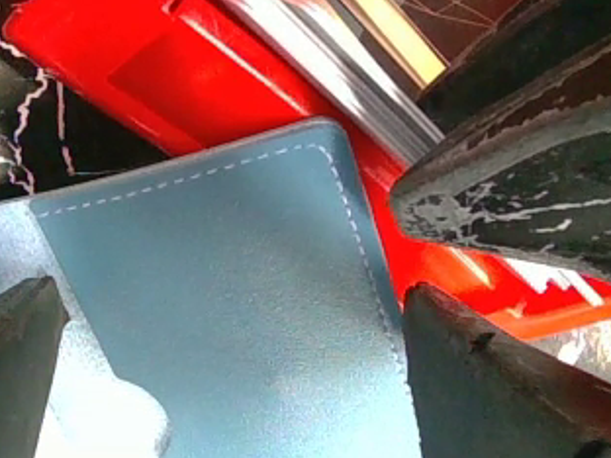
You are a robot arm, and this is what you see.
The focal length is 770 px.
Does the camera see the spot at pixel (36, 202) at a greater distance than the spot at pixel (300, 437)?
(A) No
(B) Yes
(A)

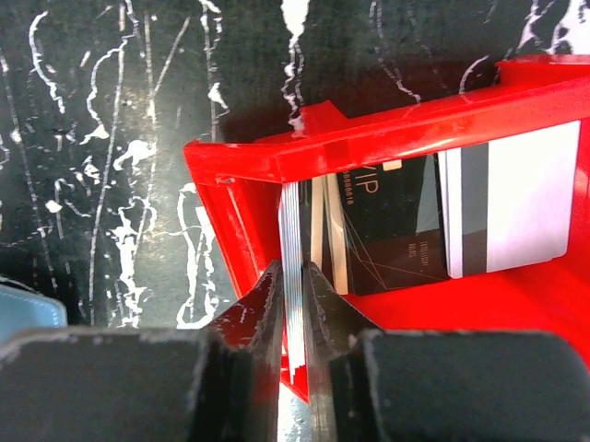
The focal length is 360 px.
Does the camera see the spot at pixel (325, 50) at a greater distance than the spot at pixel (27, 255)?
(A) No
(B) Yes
(A)

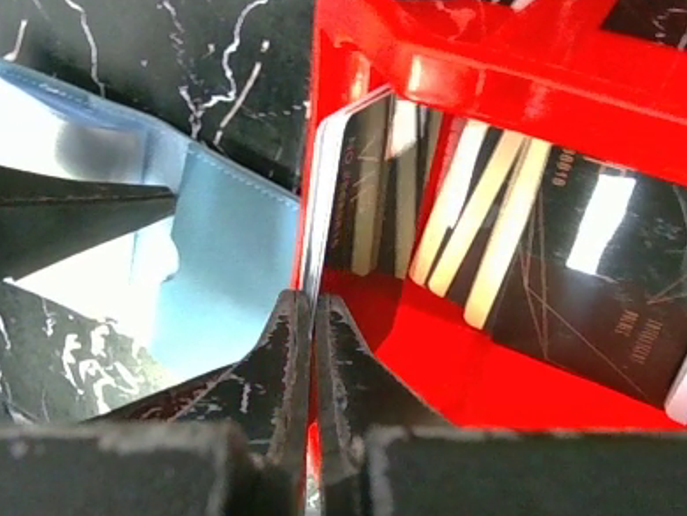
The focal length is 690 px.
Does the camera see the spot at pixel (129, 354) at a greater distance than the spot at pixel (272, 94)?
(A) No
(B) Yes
(B)

